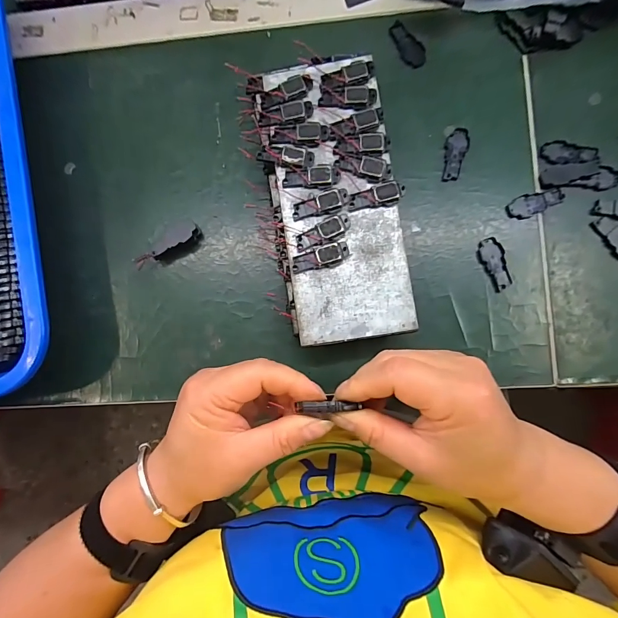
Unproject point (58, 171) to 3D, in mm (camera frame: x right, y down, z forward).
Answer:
(-206, -111, 293)

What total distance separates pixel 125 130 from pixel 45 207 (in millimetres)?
90

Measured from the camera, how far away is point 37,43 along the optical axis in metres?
0.31

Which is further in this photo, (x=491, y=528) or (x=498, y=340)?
(x=498, y=340)

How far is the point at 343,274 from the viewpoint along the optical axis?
0.840 feet

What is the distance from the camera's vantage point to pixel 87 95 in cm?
30.6

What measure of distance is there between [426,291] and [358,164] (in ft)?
0.34

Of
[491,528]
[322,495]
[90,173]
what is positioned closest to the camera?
[491,528]

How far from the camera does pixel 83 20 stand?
0.32m

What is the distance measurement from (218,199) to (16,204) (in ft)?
0.46

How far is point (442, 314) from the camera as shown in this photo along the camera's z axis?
0.922 ft

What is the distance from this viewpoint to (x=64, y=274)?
0.913 feet

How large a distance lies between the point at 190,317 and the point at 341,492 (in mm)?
178

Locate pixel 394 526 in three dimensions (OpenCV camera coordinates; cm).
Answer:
(5.4, 13.8, 22.2)

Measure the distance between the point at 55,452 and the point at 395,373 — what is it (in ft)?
4.01

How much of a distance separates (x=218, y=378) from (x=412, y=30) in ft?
1.01

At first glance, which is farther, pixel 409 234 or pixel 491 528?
pixel 409 234

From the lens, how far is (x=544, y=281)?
0.28 meters

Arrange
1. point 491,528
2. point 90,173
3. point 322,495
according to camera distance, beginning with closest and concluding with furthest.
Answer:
point 491,528
point 322,495
point 90,173

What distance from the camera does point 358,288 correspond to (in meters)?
0.26

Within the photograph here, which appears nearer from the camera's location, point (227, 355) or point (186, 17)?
point (227, 355)

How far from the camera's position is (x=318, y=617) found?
0.18 meters

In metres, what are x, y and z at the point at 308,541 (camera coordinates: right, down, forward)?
(-0.001, 0.143, 0.211)
